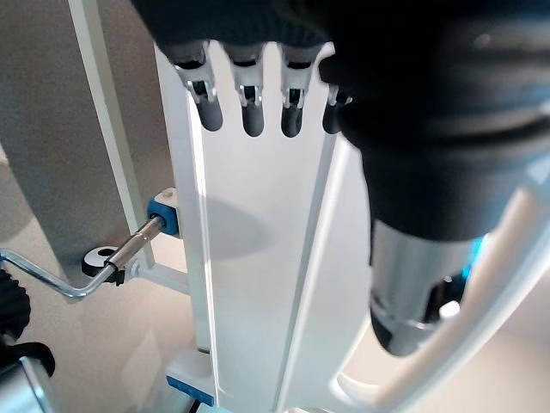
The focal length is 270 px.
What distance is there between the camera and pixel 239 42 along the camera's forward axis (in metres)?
0.076

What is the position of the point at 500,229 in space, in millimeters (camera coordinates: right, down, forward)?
(148, 5, 180)

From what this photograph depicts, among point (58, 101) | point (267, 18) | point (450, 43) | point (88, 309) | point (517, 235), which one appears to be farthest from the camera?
point (88, 309)

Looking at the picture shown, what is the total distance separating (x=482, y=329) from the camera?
0.201m

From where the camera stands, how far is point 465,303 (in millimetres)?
212

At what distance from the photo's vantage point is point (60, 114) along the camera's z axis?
50.6cm

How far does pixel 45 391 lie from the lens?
18.5 cm

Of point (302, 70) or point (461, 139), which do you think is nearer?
point (461, 139)

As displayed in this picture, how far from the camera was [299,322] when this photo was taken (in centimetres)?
29.0

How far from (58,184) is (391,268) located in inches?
26.25

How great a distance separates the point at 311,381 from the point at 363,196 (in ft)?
0.859

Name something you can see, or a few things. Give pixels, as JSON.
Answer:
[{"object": "blue-capped socket", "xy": [164, 215]}, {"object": "rod", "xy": [129, 250]}]

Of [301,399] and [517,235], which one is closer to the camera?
[517,235]

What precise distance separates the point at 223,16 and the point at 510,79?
0.063m

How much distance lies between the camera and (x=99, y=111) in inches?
16.66

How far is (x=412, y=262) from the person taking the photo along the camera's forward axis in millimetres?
67

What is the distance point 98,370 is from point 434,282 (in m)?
0.972

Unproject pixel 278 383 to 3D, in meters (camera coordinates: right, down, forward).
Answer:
(-0.002, 0.223, 0.369)
